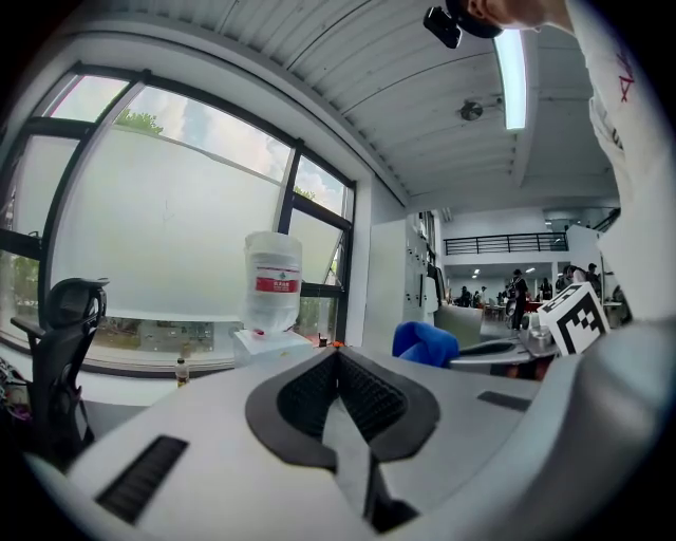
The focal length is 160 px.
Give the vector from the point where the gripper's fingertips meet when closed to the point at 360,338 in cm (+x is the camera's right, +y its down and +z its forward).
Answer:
(23.5, 69.9, 152.9)

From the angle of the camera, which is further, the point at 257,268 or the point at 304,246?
the point at 304,246

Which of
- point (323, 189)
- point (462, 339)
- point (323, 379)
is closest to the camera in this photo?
point (323, 379)

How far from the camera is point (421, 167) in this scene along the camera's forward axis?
1.92 m

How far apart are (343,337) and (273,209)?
1.55m

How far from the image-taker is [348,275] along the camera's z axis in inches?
73.90

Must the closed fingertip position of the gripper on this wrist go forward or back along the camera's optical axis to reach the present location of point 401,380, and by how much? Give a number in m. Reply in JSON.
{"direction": "back", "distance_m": 0.048}

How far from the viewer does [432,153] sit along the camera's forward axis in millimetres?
1622

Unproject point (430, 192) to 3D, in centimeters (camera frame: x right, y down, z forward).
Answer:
(165.5, -138.0, 247.4)

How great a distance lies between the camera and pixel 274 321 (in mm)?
620

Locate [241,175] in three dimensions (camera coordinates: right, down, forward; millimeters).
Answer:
(-777, -752, 1056)

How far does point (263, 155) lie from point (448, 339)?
170.8 centimetres

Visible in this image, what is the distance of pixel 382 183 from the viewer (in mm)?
2129

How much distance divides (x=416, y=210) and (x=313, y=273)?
2240mm

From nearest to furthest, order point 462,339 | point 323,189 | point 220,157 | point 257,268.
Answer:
point 257,268
point 220,157
point 323,189
point 462,339

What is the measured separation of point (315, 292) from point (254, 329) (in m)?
0.97

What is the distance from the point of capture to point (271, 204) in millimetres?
1270

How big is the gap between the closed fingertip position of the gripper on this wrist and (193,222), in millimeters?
1273

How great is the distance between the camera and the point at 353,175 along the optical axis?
76.56 inches

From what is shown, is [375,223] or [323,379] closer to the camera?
[323,379]

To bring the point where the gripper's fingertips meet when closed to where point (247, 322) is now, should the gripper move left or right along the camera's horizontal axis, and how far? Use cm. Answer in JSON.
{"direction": "left", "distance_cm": 39.0}

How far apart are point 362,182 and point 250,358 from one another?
7.183 feet

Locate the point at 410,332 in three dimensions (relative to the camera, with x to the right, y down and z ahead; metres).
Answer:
(0.093, 0.081, 0.188)

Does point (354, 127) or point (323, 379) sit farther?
point (354, 127)

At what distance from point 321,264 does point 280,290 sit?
1129 mm

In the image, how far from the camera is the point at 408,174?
215.1 cm

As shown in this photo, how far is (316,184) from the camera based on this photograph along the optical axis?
5.426 ft
